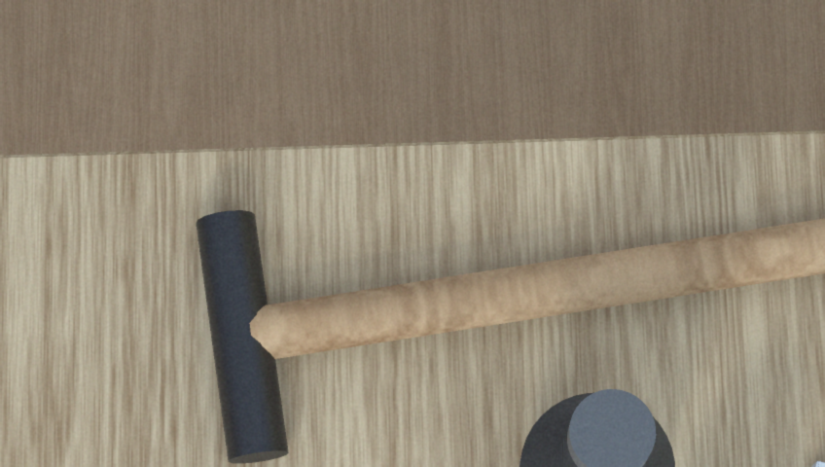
Give the depth of the hammer at column 447, row 305 relative to the camera. Answer in centimeters. Answer: I'd say 102.2 cm.
please estimate depth for the surface at column 510, row 448
Answer in centimeters. Answer: Its depth is about 103.2 cm.
Camera-to-surface at column 534, row 285 range (centimeters)? Answer: I'd estimate 102.3 cm.
Between the hammer at column 447, row 305 and the surface at column 555, row 463, what's the distance (centimeters)? Answer: I get 17.7 cm.
Which is nearest the camera out of the surface at column 278, row 350 and the surface at column 555, row 463? Answer: Should be the surface at column 555, row 463.
